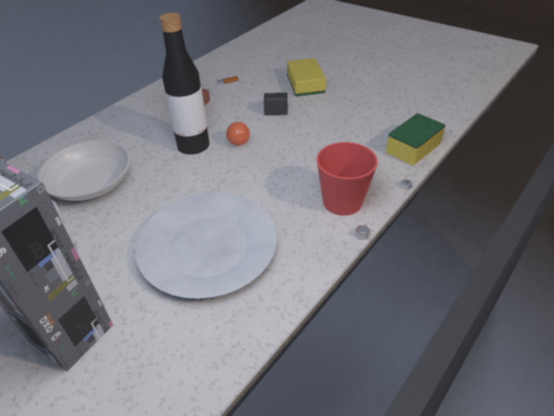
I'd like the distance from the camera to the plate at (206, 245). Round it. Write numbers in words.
Sixty-four centimetres.
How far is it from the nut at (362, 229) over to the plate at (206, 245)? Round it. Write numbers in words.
Twenty-two centimetres.
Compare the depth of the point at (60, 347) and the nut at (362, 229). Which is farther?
The nut at (362, 229).
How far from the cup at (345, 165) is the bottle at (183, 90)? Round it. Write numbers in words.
Twenty-eight centimetres.
